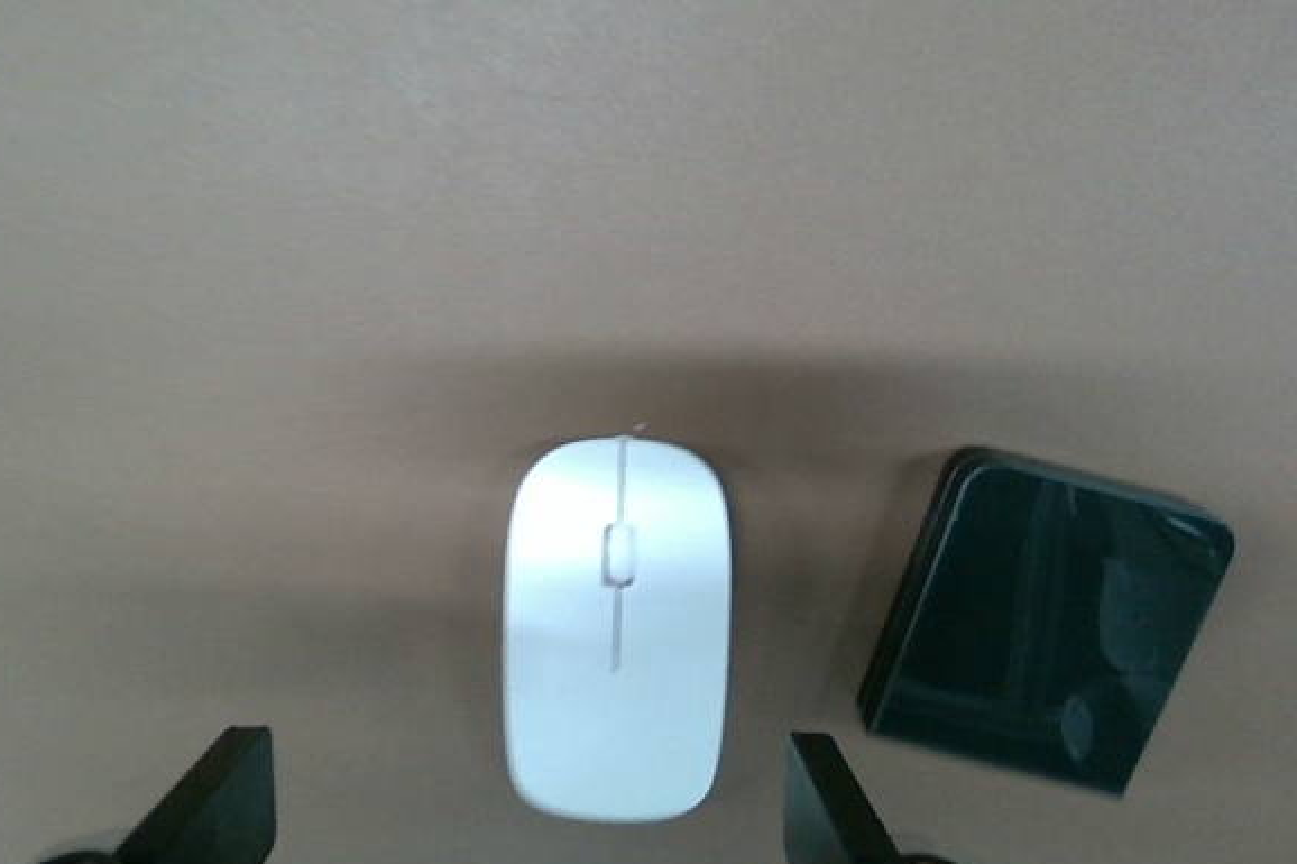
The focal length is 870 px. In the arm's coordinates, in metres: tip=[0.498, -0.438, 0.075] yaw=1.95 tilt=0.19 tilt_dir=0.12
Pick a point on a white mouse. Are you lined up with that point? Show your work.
White mouse: pixel (618, 627)
Where the gripper would land: (557, 598)
Offset right in the image ~ 0.016 m
Offset up in the image ~ -0.009 m
Image right, in the arm's axes = (cos(yaw), sin(yaw)) = (cos(1.95), sin(1.95)) = (-0.370, 0.929)
Image up, in the arm's axes = (-sin(yaw), cos(yaw)) = (-0.929, -0.370)
Move = offset right * image right + offset up * image up = 0.016 * (-0.370, 0.929) + (-0.009) * (-0.929, -0.370) = (0.002, 0.018) m
Target = tip + move = (0.498, -0.438) + (0.002, 0.018) = (0.500, -0.420) m
Distance to move = sqrt(0.002**2 + 0.018**2) = 0.018 m
Lined up (within 0.02 m)? 0.018 < 0.02, so yes
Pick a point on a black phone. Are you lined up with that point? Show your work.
Black phone: pixel (1044, 624)
Where the gripper would land: (557, 598)
Offset right in the image ~ 0.130 m
Offset up in the image ~ -0.012 m
Image right, in the arm's axes = (cos(yaw), sin(yaw)) = (cos(1.95), sin(1.95)) = (-0.370, 0.929)
Image up, in the arm's axes = (-sin(yaw), cos(yaw)) = (-0.929, -0.370)
Move = offset right * image right + offset up * image up = 0.130 * (-0.370, 0.929) + (-0.012) * (-0.929, -0.370) = (-0.037, 0.125) m
Target = tip + move = (0.498, -0.438) + (-0.037, 0.125) = (0.461, -0.313) m
Distance to move = sqrt((-0.037)**2 + 0.125**2) = 0.130 m
Lined up (within 0.02 m)? 0.130 >= 0.02, so no
